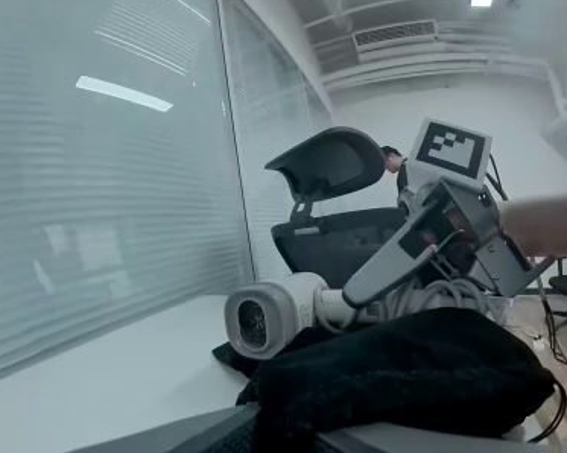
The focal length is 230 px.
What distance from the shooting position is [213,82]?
815 millimetres

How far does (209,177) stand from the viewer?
73.1cm

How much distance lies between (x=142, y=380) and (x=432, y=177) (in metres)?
0.357

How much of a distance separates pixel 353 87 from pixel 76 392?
355.9 cm

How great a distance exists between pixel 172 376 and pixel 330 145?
0.541 metres

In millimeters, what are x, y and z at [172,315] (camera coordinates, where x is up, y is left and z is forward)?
(-185, 241, 434)

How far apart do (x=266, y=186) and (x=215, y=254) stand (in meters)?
0.465

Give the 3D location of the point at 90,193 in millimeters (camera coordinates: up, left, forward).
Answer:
(88, 384, 384)

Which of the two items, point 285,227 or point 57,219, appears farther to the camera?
point 285,227

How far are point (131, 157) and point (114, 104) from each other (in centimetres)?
13.9

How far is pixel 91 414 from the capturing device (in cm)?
12.6

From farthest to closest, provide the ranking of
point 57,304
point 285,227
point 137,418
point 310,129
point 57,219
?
point 310,129 > point 285,227 > point 57,219 > point 57,304 > point 137,418

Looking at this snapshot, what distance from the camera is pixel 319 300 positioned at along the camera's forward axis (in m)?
0.212

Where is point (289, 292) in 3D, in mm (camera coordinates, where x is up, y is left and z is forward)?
(-57, -6, 195)

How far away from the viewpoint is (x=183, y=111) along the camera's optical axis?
66.0cm

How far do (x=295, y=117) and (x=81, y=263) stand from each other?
5.203 ft

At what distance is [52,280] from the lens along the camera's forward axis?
28.2 cm

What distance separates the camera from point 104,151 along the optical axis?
424mm

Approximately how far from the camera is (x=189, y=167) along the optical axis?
0.656 metres

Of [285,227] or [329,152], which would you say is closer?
[329,152]

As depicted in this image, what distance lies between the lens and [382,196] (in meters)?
2.693

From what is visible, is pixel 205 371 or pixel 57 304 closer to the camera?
pixel 205 371

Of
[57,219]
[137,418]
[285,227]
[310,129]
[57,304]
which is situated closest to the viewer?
[137,418]
